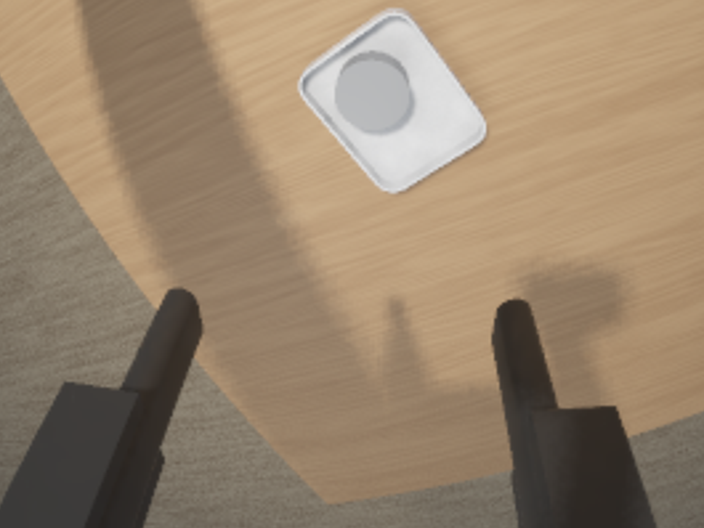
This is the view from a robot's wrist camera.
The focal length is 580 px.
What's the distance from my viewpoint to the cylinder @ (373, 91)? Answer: 42.1 cm
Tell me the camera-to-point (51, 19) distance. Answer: 42.5 cm
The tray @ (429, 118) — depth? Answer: 45.6 cm
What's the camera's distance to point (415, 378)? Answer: 65.2 cm
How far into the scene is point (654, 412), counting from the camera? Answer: 68.2 cm
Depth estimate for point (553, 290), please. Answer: 56.1 cm
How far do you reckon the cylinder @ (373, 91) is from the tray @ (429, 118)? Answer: 6.0 cm
